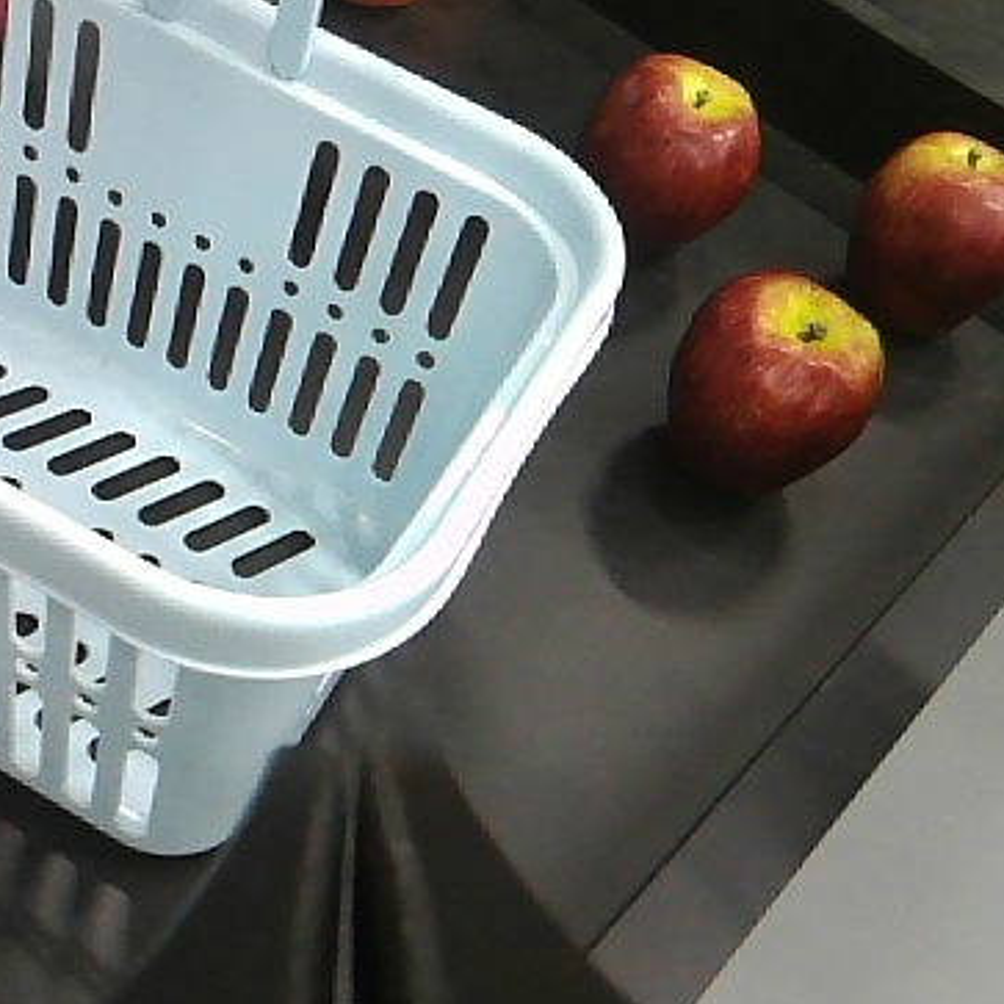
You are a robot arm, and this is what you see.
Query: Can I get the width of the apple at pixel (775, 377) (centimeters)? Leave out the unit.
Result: 6.7
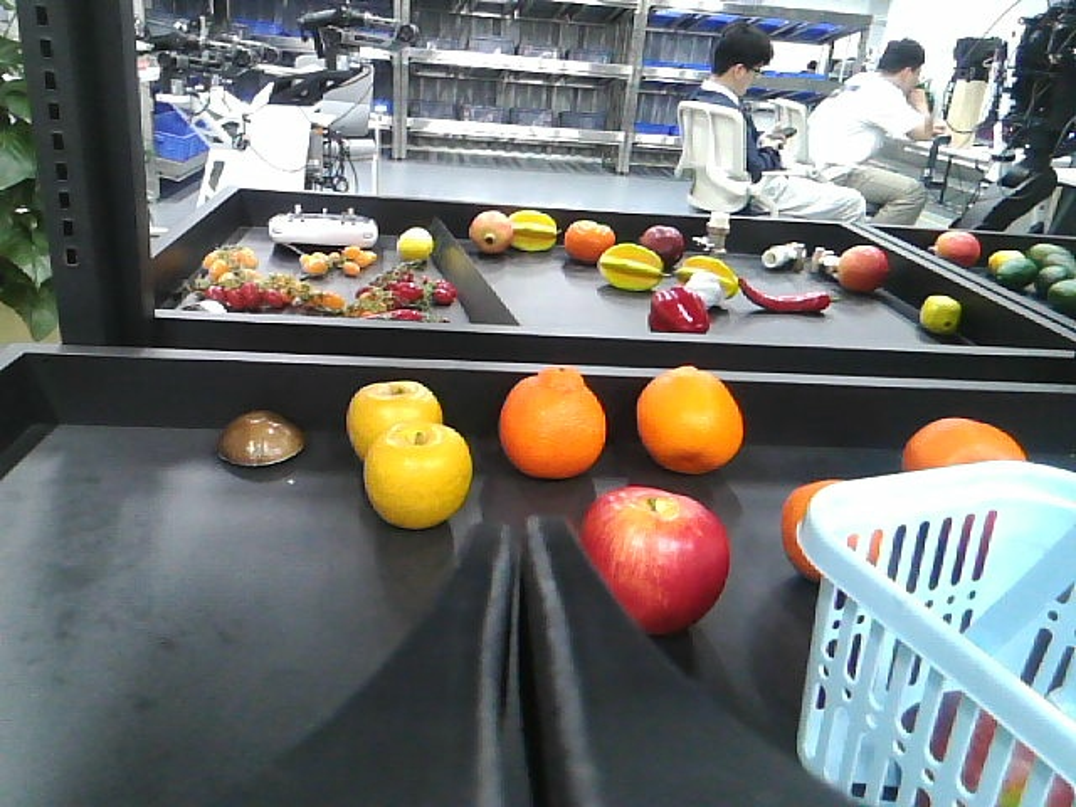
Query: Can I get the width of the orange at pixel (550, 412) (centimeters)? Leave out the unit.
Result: 9.2
